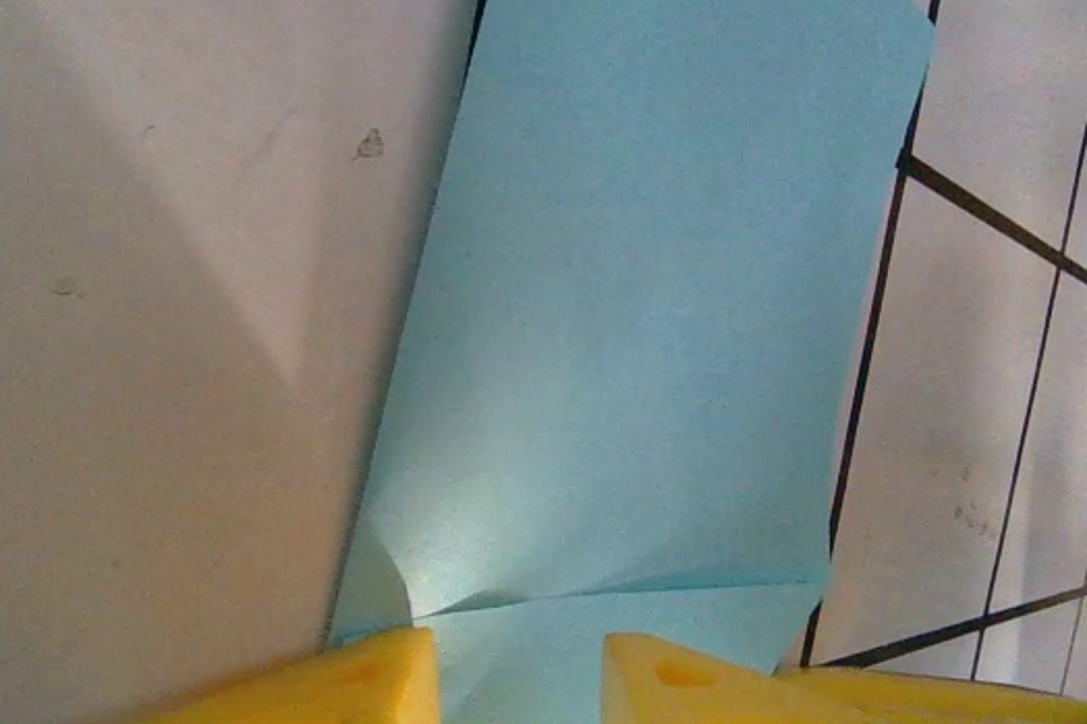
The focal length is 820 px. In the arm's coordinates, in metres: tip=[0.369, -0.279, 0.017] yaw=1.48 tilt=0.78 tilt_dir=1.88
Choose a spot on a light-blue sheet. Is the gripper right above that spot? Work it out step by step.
Light-blue sheet: pixel (702, 54)
Spot straight below the gripper: (470, 644)
Gap right in the picture ≈ 0.039 m
Gap up in the picture ≈ 0.073 m
Picture right, in the arm's axes = (cos(yaw), sin(yaw)) = (cos(1.48), sin(1.48)) = (0.091, 0.996)
Picture up, in the arm's axes = (-sin(yaw), cos(yaw)) = (-0.996, 0.091)
Move = gap right × picture right + gap up × picture up = 0.039 × (0.091, 0.996) + 0.073 × (-0.996, 0.091) = (-0.069, 0.045) m
New position = tip + move = (0.369, -0.279) + (-0.069, 0.045) = (0.300, -0.234) m
Distance to move = √((-0.069)² + 0.045²) = 0.082 m
Lined up (within 0.02 m)? 0.082 ≥ 0.02, so no
